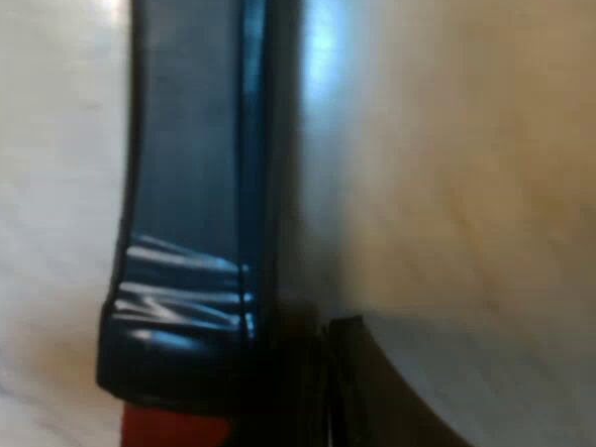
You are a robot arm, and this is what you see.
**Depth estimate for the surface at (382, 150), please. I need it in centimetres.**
about 10.9 centimetres

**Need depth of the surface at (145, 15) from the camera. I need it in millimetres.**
about 93 millimetres

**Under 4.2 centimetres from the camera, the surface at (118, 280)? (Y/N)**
N

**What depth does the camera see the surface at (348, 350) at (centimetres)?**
about 10.1 centimetres

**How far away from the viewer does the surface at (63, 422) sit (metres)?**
about 0.139 metres

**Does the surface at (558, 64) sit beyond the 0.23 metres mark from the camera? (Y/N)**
N

